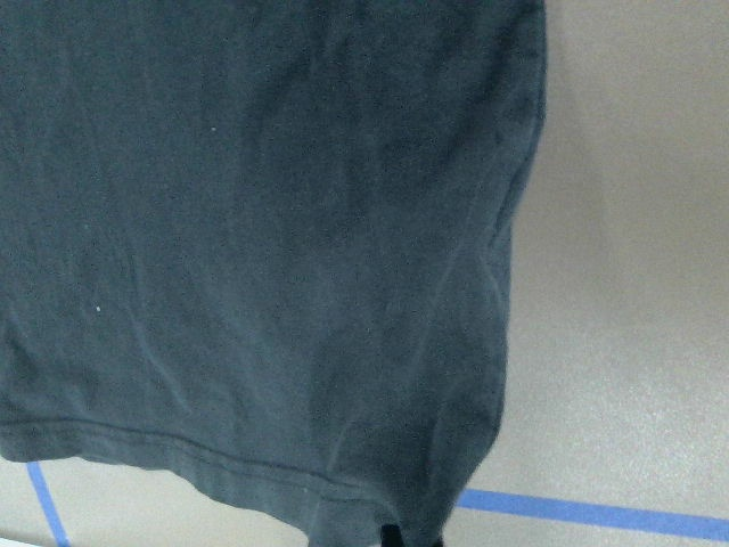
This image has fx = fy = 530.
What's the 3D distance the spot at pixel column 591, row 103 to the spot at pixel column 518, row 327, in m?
0.076 m

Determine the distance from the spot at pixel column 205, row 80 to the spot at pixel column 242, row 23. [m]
0.024 m

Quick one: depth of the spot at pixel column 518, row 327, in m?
0.184 m

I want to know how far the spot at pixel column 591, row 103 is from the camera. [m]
0.155 m

